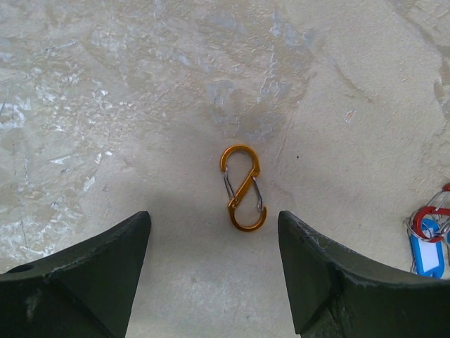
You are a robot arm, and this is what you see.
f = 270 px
Operator: How far are you from the orange clip near (236, 197)? Measure from the fingertips.
Robot: 0.8 inches
